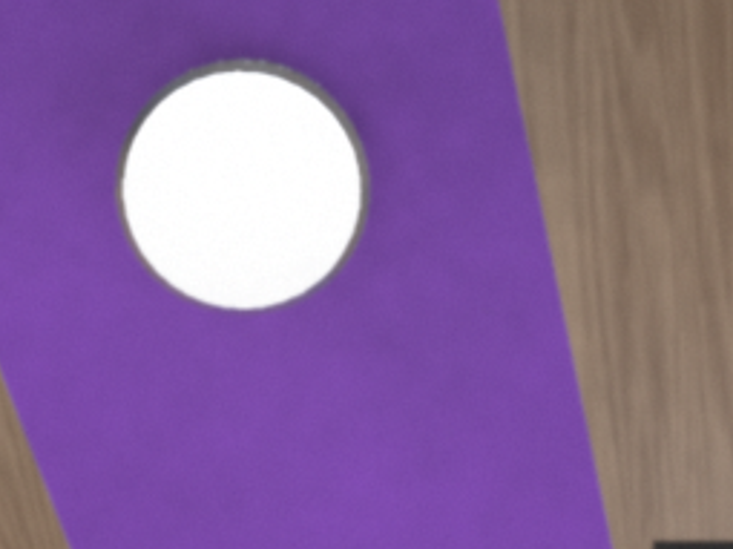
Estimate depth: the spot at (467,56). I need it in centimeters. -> The camera is separated from the spot at (467,56) by 33.6 cm.
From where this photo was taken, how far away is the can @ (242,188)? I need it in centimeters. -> The depth of the can @ (242,188) is 30.5 cm.
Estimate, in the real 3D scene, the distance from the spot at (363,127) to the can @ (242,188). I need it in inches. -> Going straight from the spot at (363,127) to the can @ (242,188) covers 2.2 in.
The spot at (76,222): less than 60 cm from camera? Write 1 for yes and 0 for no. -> 1
